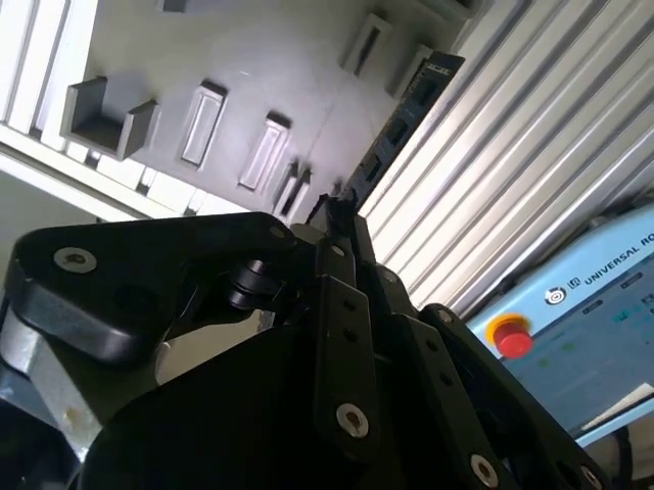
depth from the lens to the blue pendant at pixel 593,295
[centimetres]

That's 33.8 centimetres.

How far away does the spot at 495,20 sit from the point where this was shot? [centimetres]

Somewhere near 26.0 centimetres.

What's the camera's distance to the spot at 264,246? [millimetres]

Maybe 102 millimetres.

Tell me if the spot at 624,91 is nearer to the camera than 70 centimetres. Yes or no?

Yes.

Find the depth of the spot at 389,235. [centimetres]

The depth is 33.7 centimetres.

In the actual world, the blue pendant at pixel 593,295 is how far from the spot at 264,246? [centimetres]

Somewhere around 34.0 centimetres.

